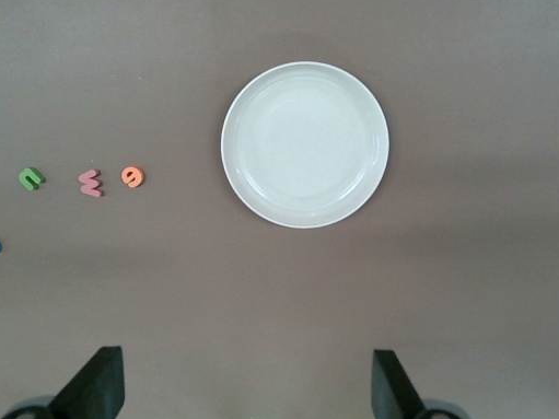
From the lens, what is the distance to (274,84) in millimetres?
496

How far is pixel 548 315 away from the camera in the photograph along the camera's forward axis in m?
0.586

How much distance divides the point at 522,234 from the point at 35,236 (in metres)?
0.652

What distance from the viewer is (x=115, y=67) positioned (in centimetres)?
50.4

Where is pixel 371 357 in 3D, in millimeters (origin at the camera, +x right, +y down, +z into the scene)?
(134, 215, 616)

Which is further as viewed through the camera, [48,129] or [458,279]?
[458,279]

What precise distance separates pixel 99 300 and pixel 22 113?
0.269 m

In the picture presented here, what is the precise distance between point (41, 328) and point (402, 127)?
1.903 feet

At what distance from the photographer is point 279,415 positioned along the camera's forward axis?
0.654 metres

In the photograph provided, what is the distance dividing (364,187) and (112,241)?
34.3 cm

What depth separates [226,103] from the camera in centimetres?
51.3

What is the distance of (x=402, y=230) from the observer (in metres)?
0.555

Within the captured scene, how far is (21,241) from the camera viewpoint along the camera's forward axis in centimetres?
57.6

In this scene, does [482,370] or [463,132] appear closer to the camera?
[463,132]

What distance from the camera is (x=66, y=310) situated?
1.994 feet

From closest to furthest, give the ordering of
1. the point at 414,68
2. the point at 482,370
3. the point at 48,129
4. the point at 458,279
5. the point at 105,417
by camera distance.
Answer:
the point at 105,417 < the point at 414,68 < the point at 48,129 < the point at 458,279 < the point at 482,370

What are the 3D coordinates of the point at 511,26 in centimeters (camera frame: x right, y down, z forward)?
(26.5, -20.9, 47.7)

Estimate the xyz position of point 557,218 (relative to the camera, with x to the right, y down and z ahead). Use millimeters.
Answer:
(360, 11, 544)

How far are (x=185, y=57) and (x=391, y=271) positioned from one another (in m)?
0.380

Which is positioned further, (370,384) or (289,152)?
(370,384)

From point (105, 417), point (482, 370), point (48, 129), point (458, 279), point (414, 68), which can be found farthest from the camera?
point (482, 370)

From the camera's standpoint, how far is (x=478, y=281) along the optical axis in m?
0.574

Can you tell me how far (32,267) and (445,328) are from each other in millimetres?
587
